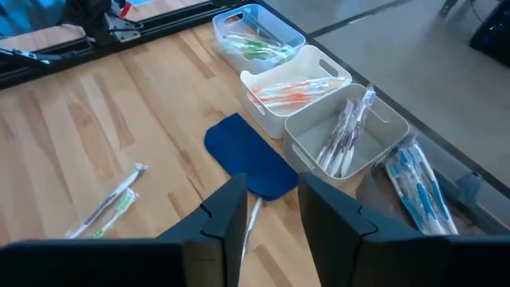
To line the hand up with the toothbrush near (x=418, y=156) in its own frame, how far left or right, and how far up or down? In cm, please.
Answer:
It's 26.2 cm to the right and 11.8 cm down.
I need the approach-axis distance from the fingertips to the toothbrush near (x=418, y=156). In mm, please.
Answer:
294 mm in the pointing direction.
